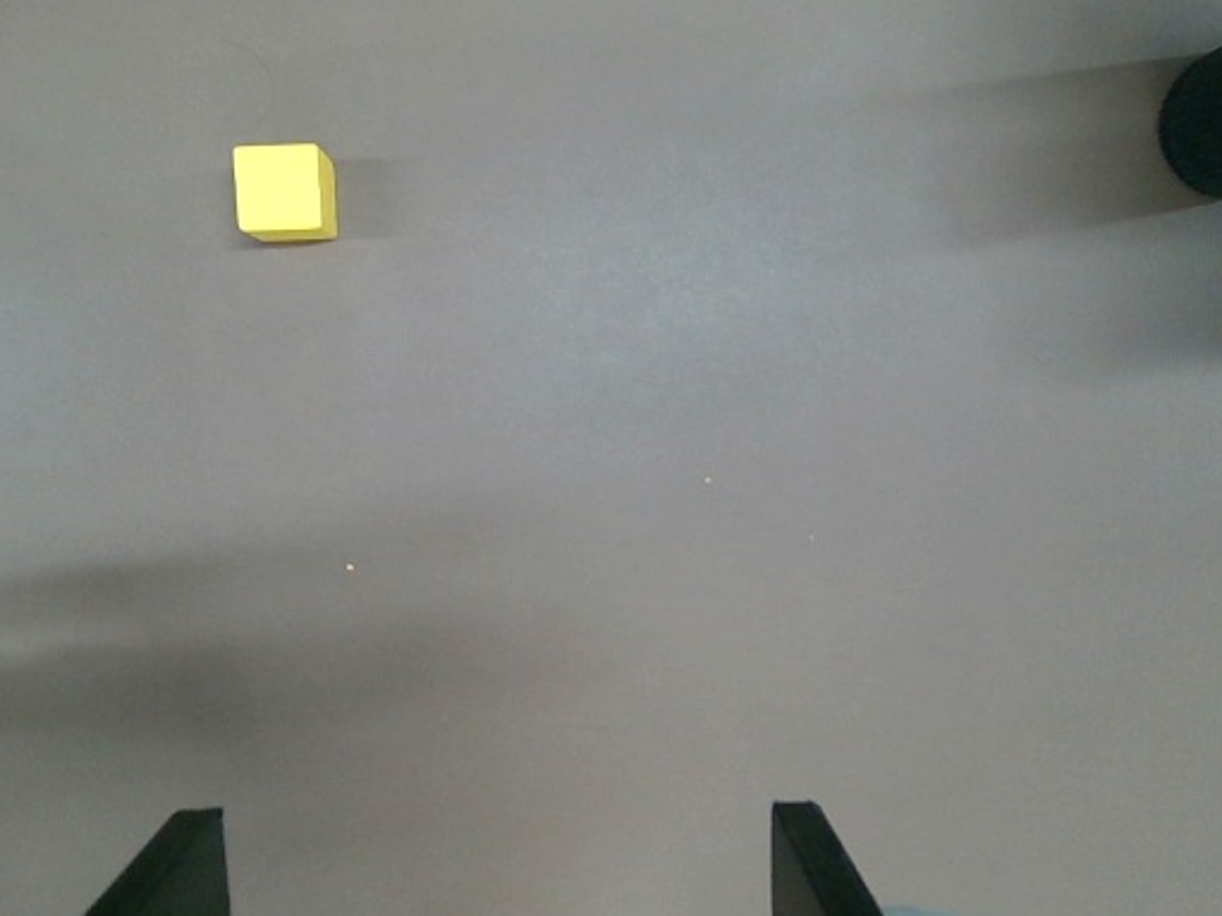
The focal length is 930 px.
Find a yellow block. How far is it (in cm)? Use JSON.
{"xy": [285, 182], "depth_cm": 53.8}
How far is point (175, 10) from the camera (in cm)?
57.4
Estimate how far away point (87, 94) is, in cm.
57.8
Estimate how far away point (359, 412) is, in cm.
60.5
